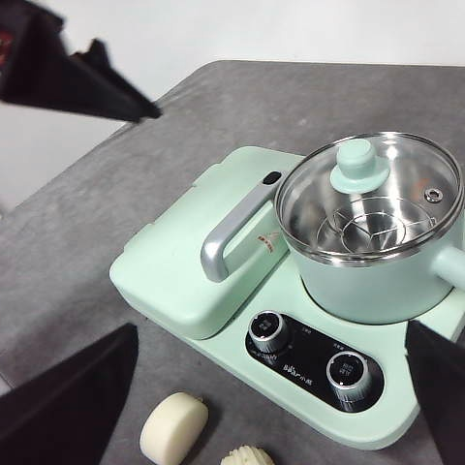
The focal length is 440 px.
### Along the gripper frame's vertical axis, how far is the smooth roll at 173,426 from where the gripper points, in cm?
Around 22.8 cm down, I think.

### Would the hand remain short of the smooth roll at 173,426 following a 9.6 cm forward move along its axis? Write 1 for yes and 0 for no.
1

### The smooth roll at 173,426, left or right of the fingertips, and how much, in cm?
Roughly 8.6 cm left.

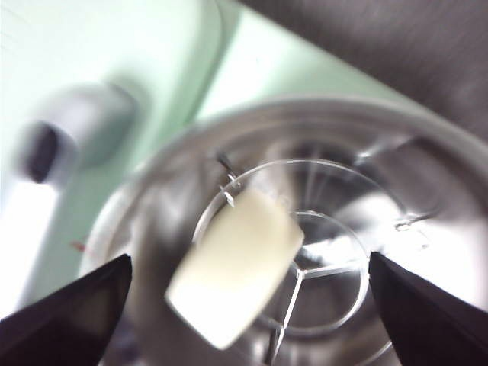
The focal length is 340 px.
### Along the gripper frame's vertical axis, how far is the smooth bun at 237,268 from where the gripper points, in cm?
Around 0.7 cm down, I think.

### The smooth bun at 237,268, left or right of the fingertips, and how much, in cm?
Roughly 0.6 cm left.

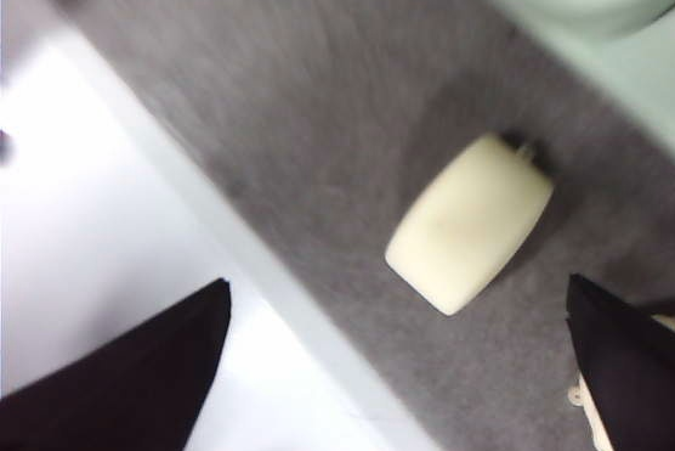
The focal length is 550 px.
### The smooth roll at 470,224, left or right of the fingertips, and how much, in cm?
Roughly 2.2 cm right.

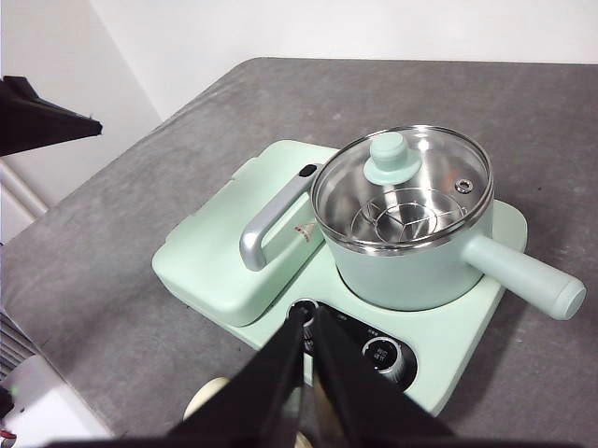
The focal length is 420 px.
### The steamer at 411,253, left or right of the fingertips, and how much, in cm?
Roughly 8.1 cm right.

